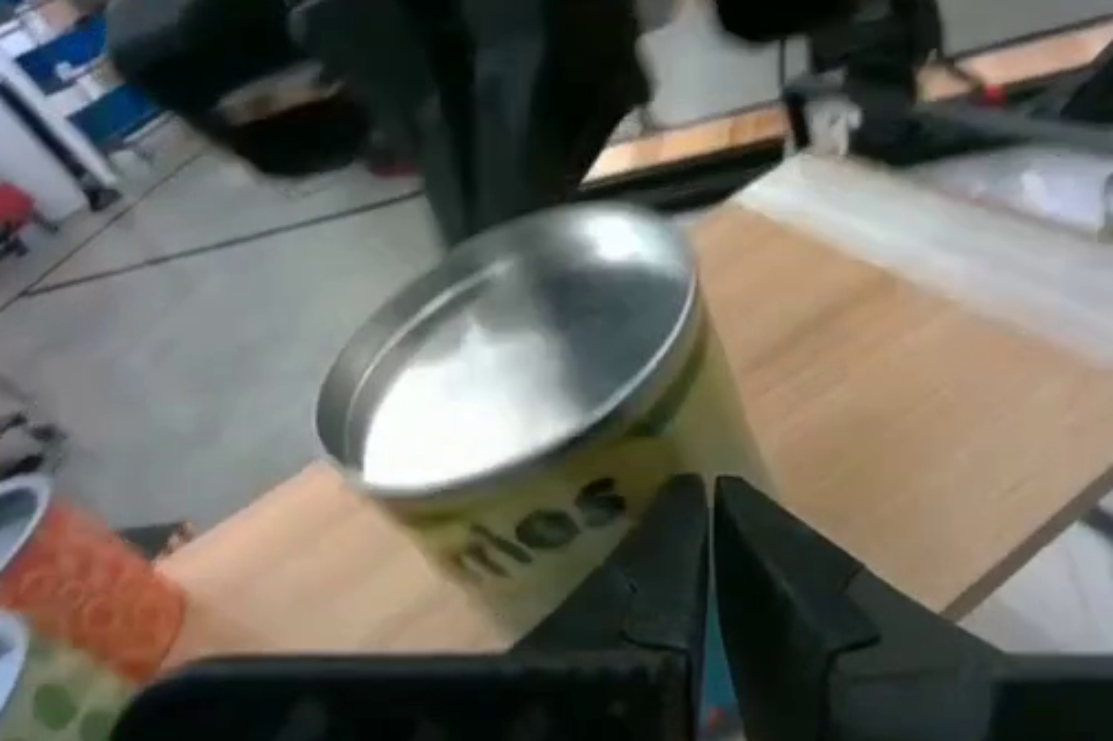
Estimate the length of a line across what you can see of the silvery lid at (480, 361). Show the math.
True size ≈ 6.3 cm
Endpoints: (323, 440), (692, 256)
Apparent size = √((692 - 323)² + (440 - 256)²) = 412 px
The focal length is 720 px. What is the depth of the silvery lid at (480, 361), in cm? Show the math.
Depth = focal length · true size / apparent size = 720 · 6.3 / 412 = 11.0 cm
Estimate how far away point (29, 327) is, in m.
3.767
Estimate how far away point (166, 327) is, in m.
3.165
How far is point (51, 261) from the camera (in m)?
4.510
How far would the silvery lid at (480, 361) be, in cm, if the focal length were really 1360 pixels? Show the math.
Depth = focal length · true size / apparent size = 1360 · 6.3 / 412 = 20.8 cm
